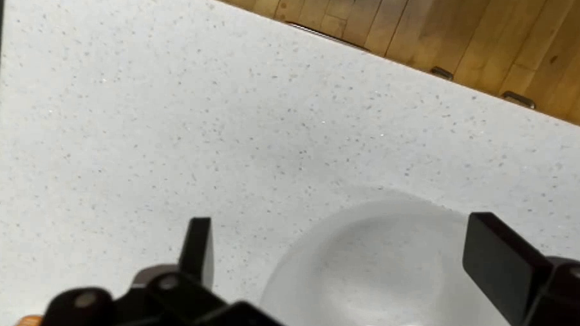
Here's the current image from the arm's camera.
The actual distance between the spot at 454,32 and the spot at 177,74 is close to 97.4 centimetres.
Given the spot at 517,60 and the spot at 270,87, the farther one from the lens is the spot at 517,60.
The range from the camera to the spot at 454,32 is 118.8 centimetres.
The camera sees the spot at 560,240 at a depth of 40.1 centimetres.
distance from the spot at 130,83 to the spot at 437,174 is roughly 26.3 centimetres
